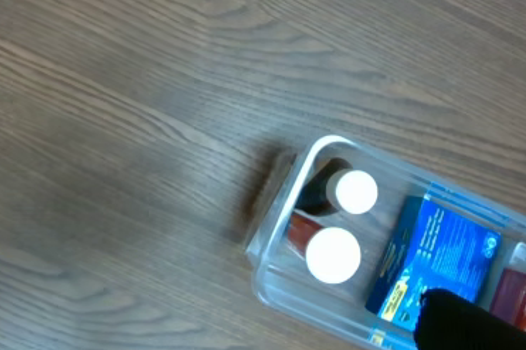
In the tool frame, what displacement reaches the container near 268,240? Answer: Right 51 mm, down 132 mm, forward 190 mm.
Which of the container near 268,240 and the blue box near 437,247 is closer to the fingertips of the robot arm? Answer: The container.
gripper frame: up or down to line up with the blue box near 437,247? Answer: Down.
